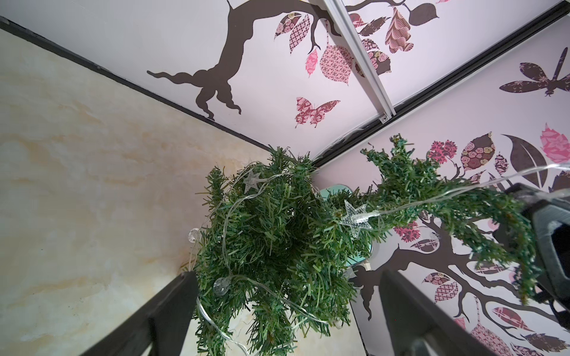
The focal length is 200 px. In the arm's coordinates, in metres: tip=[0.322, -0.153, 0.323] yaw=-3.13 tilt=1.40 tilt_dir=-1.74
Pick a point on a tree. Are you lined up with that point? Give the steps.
Tree: at (280, 240)
Spot straight below the gripper: below the image
Error right in the image ≈ 0.061 m
Error up in the image ≈ 0.074 m
Image right, in the arm's axes = (cos(yaw), sin(yaw)) = (cos(-3.13), sin(-3.13)) = (-1.000, -0.012)
Image up, in the arm's axes = (-sin(yaw), cos(yaw)) = (0.012, -1.000)
Move = error right * image right + error up * image up = 0.061 * (-1.000, -0.012) + 0.074 * (0.012, -1.000) = (-0.060, -0.075) m
Goal = tip + move = (0.322, -0.153) + (-0.060, -0.075) = (0.262, -0.228) m
Distance to move = sqrt((-0.060)^2 + (-0.075)^2) = 0.096 m
Lined up (within 0.02 m)? 0.096 >= 0.02, so no
